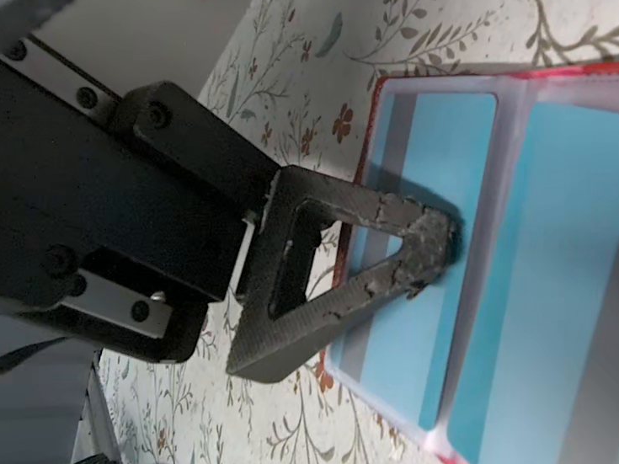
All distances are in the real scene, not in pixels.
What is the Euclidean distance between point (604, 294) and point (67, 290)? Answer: 0.125 meters.
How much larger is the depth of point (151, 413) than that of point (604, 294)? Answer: 0.360 meters.
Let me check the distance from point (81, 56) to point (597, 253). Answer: 0.159 meters.
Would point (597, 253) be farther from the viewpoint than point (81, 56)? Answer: No.
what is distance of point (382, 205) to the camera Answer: 0.166 meters.
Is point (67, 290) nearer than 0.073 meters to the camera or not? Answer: No.
